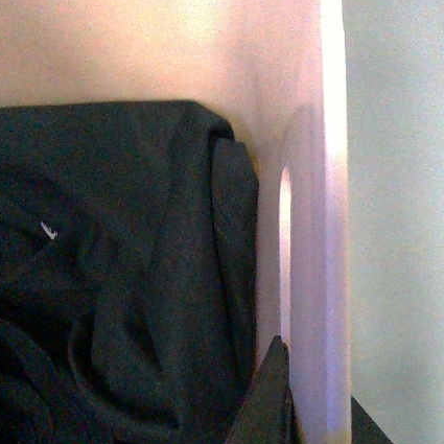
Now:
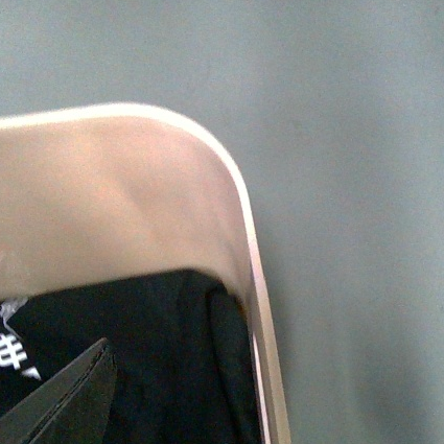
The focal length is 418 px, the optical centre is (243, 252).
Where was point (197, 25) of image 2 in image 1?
out of view
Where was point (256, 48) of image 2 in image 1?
out of view
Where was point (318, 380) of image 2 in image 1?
hidden
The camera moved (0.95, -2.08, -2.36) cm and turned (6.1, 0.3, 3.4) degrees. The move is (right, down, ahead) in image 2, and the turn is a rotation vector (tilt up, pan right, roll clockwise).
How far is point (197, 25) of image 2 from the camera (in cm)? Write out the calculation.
Match in image 1: out of view, so can't triangulate
Estimated depth ≈ 51.4 cm
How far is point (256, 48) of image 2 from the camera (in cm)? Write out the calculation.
Match in image 1: out of view, so can't triangulate
Estimated depth ≈ 49.4 cm
